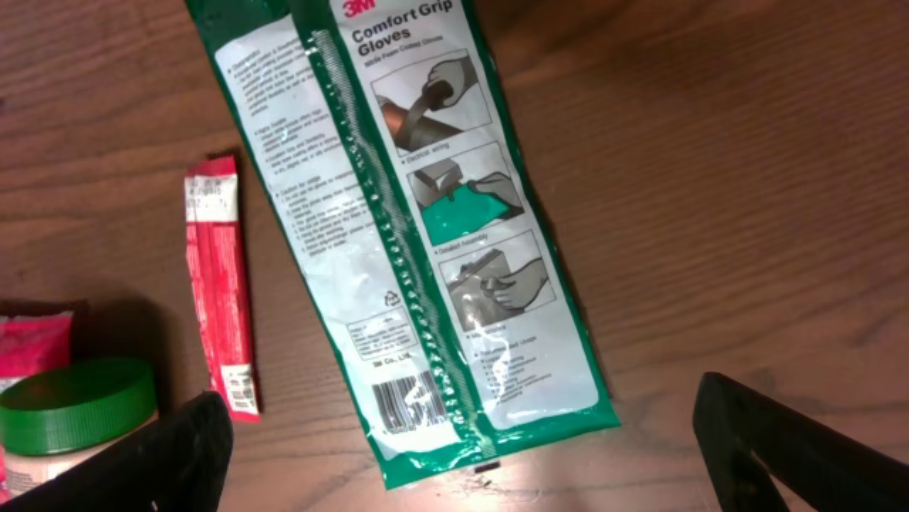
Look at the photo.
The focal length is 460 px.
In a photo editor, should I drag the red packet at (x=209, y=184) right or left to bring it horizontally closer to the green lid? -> left
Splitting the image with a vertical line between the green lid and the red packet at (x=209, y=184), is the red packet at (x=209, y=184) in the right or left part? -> right
